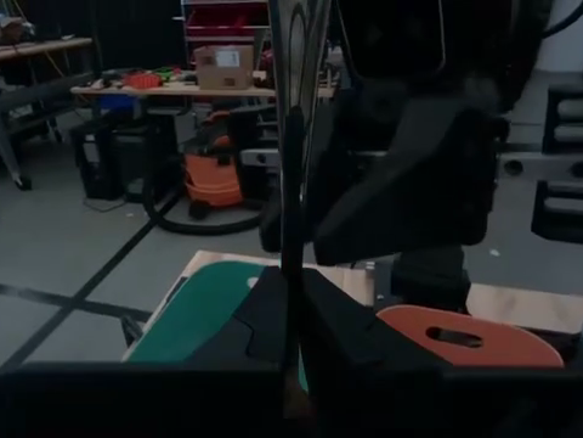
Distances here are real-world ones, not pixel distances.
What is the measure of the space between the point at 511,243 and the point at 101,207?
266.1cm

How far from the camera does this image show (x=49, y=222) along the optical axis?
2539mm

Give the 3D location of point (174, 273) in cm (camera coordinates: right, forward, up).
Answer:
(-63.4, 207.9, -29.2)

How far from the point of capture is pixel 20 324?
1715mm

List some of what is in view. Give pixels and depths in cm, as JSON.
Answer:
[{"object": "thin shaft", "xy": [288, 146], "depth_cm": 10.0}]

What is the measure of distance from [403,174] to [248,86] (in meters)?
2.529

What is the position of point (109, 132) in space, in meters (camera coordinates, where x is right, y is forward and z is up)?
(-1.260, 2.637, 0.603)

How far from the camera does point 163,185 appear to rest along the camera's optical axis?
9.151ft

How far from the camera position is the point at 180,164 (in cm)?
280.2

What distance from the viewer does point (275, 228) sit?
0.137 m

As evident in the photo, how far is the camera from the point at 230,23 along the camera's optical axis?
3.791m

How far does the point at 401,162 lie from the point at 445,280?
0.395m

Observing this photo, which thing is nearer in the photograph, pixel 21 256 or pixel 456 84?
pixel 456 84

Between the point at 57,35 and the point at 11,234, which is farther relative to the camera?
the point at 57,35

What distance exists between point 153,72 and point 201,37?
108.9 centimetres

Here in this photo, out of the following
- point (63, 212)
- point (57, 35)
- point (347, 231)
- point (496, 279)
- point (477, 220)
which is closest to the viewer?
point (347, 231)

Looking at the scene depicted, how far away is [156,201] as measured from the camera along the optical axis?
107.74 inches

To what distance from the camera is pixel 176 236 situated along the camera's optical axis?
7.885 ft
